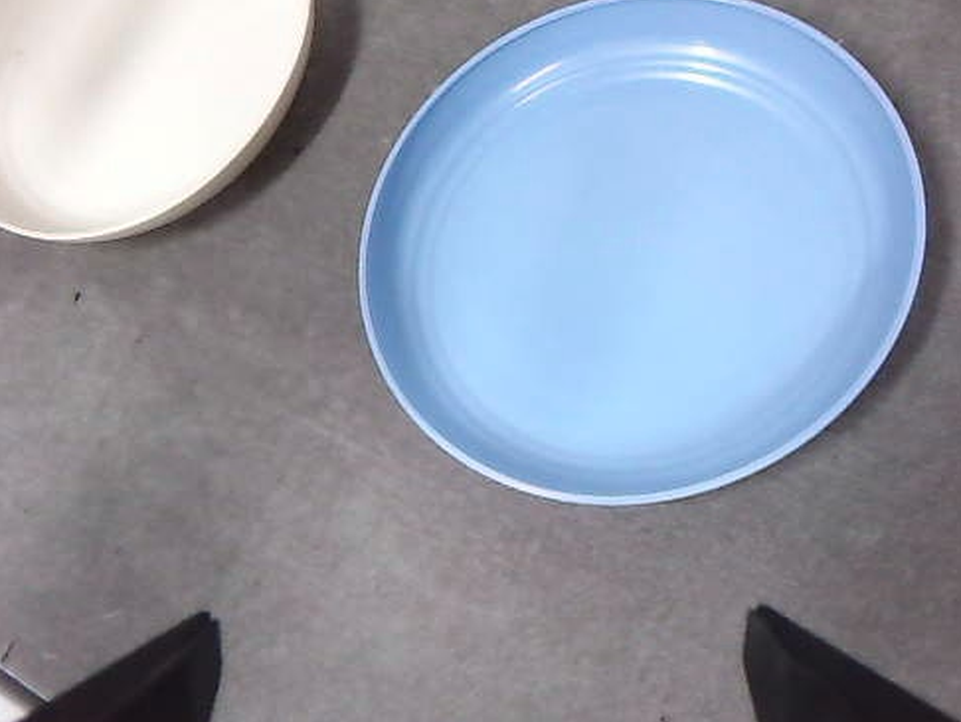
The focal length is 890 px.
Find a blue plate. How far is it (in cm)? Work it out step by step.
Location: (647, 240)
Edges: (360, 304), (922, 191)
Apparent size = sqrt((922 - 360)^2 + (304 - 191)^2) = 573 px
Actual size: about 20.0 cm
Depth = focal length * actual size / apparent size = 890 * 20.0 / 573 = 31.1 cm
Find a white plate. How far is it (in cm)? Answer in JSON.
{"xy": [127, 90], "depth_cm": 41.7}
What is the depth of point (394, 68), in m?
0.398
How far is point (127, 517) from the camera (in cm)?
37.2
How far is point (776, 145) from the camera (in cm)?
33.3
